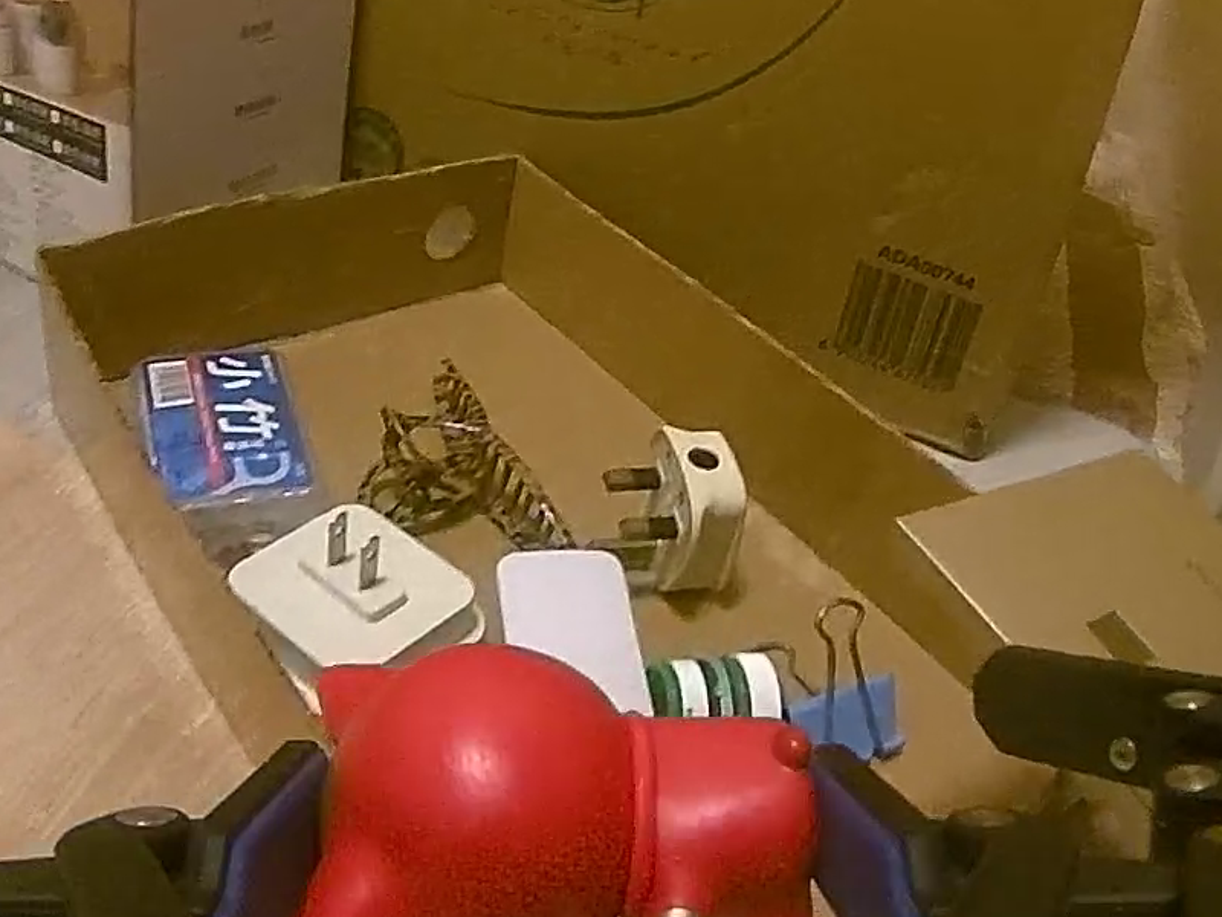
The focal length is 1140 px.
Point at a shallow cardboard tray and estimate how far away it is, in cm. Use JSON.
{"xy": [281, 254], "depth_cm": 42.3}
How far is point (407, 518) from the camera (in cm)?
37.6
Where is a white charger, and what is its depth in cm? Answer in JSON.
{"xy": [358, 590], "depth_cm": 30.8}
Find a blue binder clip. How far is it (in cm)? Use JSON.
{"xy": [854, 697], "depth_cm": 32.8}
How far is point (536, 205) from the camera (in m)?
0.470
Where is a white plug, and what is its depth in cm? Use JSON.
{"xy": [678, 506], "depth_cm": 35.0}
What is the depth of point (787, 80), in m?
0.409
